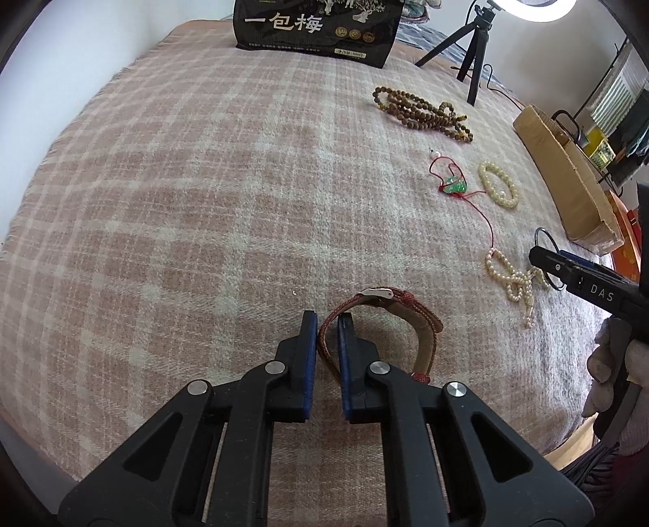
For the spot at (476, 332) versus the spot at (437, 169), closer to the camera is the spot at (476, 332).
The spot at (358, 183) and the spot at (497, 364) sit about 16.4 cm from each other.
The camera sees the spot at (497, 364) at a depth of 13.1 cm.
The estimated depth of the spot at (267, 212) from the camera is 14.9 cm.
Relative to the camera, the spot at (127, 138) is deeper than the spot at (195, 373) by 5.1 cm.
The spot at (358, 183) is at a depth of 17.1 cm.
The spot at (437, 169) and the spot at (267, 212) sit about 15.1 cm from each other.
